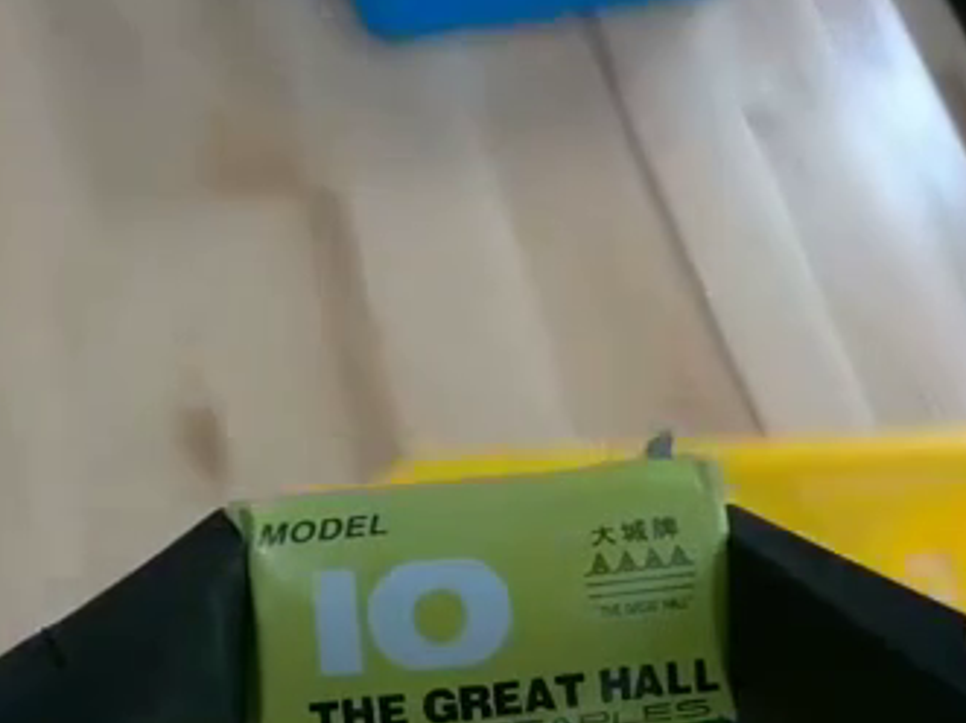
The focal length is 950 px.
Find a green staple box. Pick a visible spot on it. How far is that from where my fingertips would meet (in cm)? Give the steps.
Where the fingertips would meet: pixel (500, 563), depth: about 10.9 cm
Green staple box: pixel (485, 639), depth: about 9.1 cm
Ahead = object depth - fingertip depth = 9.1 - 10.9 = -1.8 cm
Right of the fingertips: about -0.3 cm
Down from the fingertips: about 0.4 cm
Straight-line distance = sqrt(ahead^2 + right^2 + down^2) = sqrt((-1.8)^2 + (-0.3)^2 + 0.4^2) = 1.9 cm
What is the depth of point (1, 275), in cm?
23.7
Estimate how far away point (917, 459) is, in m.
0.200
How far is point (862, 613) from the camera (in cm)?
7.6
